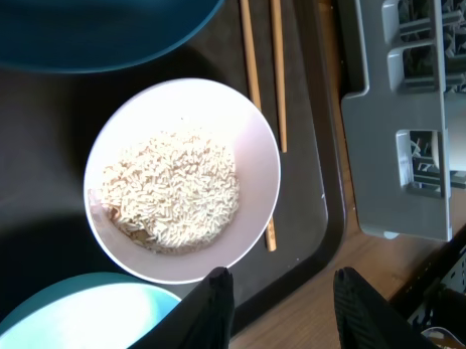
> How far forward along the gripper's pointing direction does the black tray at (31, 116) sit relative to the gripper's fingertips?
about 9.8 cm
> the move, not forward, that aims the claw at the black tray?
left 13.4 cm and up 2.1 cm
> Can you tell me the distance from the gripper's fingers to the dark blue bowl at (38, 28)?
about 17.6 cm
> Aligning with the cream-white bowl at (199, 103). Lateral correction? Vertical correction?
left 5.0 cm and up 1.9 cm
